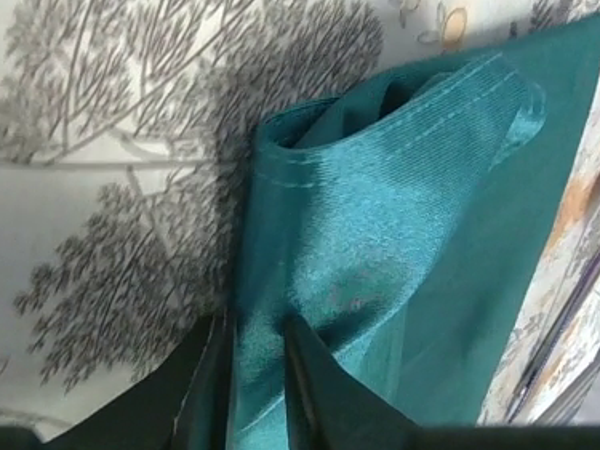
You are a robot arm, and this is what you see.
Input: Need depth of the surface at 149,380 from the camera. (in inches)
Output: Depth: 3.9 in.
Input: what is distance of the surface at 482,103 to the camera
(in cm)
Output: Approximately 17.0 cm.
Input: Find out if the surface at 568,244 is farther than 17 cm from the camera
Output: Yes.
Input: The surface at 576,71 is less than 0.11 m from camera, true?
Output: No.
